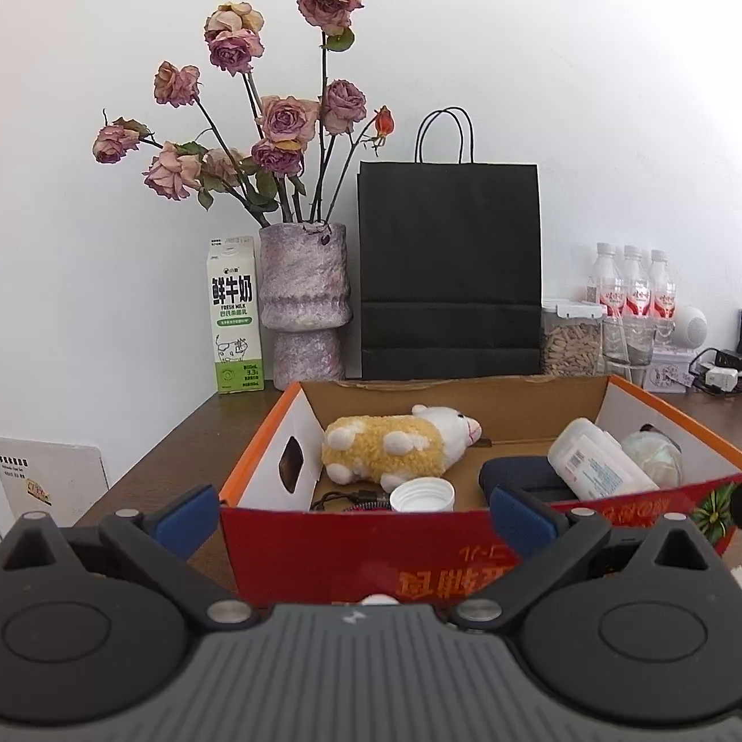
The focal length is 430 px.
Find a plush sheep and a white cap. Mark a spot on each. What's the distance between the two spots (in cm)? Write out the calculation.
Plush sheep: pixel (394, 448), depth ~ 31.1 cm
White cap: pixel (423, 495), depth ~ 26.7 cm
Offset in the image plane ~ 2.9 cm
Depth offset = 31.1 - 26.7 = 4.4 cm
Distance = sqrt(offset in the image plane**2 + depth offset**2) = sqrt(2.9**2 + 4.4**2) = 5.3 cm
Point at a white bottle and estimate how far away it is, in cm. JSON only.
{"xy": [596, 463], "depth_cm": 23.3}
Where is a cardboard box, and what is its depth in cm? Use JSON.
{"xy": [359, 548], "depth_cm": 19.3}
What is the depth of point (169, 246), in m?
0.676
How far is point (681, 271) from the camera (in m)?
0.621
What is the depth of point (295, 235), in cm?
54.3
